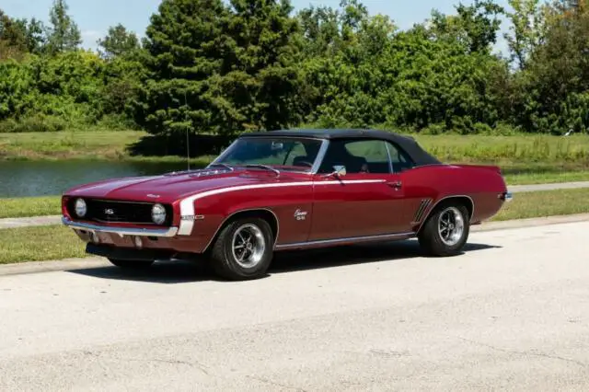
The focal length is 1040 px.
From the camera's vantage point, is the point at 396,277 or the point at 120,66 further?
the point at 120,66

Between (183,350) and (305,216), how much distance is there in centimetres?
354

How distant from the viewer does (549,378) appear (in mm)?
6414

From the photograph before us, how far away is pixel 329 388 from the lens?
20.1ft

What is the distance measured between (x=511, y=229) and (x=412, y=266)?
4585 millimetres

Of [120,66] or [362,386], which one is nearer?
[362,386]

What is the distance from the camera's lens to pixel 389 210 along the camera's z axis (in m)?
11.3

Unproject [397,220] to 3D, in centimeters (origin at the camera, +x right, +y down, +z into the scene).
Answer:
(113, 27, 1138)

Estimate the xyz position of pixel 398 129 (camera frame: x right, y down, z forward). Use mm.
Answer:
(6427, -4142, 64438)

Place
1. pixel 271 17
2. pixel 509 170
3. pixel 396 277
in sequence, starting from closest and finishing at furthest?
1. pixel 396 277
2. pixel 509 170
3. pixel 271 17

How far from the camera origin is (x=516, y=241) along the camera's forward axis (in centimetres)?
1370

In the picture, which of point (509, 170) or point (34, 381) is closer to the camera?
point (34, 381)

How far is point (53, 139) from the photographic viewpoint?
2442 inches

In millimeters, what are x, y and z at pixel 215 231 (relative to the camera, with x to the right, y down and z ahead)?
(-733, 330, 9664)

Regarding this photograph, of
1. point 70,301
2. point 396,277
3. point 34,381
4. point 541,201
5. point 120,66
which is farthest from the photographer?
point 120,66

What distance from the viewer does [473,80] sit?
64.9 metres

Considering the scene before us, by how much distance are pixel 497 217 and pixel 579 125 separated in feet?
142

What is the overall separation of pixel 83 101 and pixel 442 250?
63908mm

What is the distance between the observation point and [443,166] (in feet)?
39.7

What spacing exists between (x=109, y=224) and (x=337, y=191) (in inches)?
92.5

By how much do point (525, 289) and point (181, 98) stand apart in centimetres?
5091

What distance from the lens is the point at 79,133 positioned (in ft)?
216

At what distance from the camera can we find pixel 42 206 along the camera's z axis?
17.8 metres
